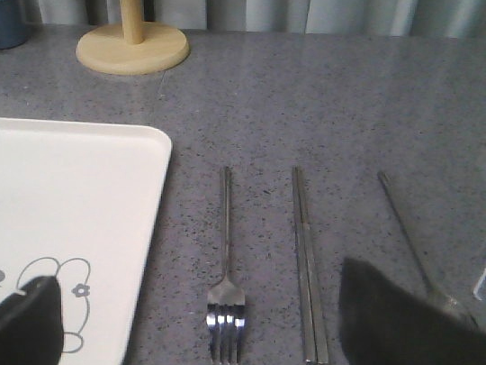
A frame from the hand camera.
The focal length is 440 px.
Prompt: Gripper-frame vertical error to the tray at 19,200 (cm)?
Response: The TCP, moving up or down in gripper coordinates to center on the tray at 19,200, needs to go 7.1 centimetres down.

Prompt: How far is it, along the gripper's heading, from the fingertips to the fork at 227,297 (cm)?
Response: Something like 14.9 centimetres.

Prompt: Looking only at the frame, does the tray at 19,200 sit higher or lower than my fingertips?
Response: The tray at 19,200 is higher in the frame.

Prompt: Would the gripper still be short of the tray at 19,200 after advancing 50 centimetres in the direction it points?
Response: no

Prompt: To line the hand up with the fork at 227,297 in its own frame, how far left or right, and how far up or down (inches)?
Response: Move 0.7 inches to the right and 4.0 inches down.

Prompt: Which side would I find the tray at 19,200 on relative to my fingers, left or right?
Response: Left, no doubt.

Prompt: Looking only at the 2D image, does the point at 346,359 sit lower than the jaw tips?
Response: Yes.

